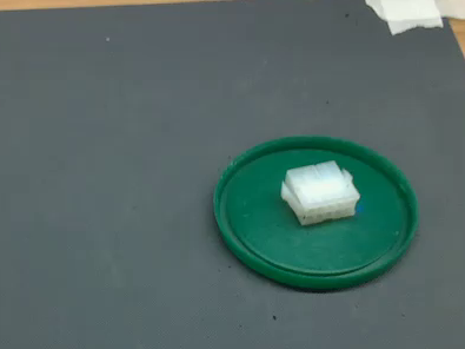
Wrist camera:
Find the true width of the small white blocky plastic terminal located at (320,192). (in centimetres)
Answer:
Probably around 3.0 centimetres.
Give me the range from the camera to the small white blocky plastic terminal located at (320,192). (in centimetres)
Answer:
30.5 centimetres from the camera.
